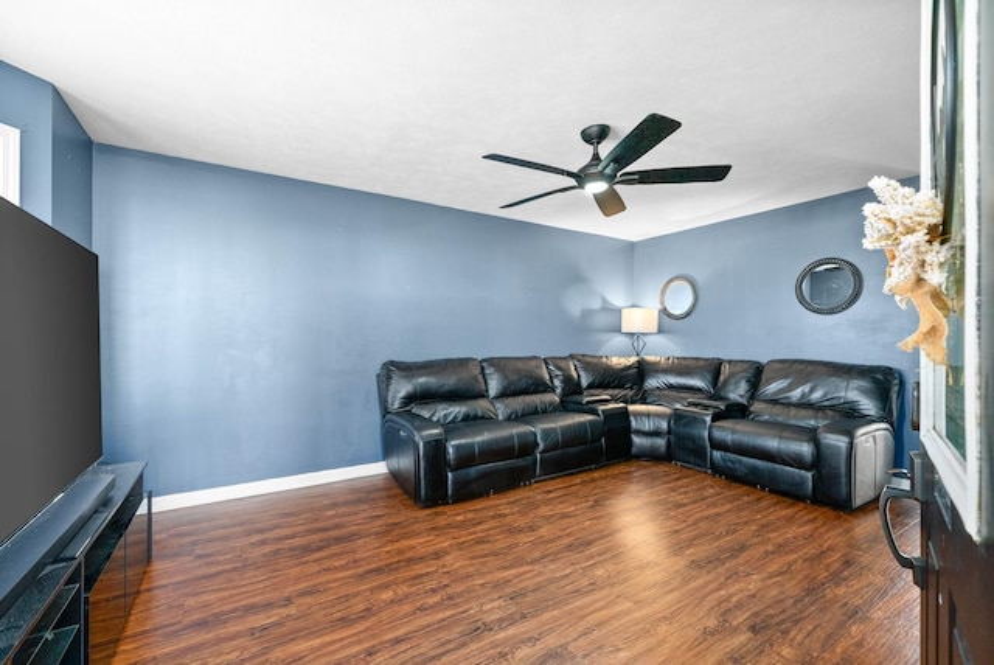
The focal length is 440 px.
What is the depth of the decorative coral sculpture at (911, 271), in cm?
73.0
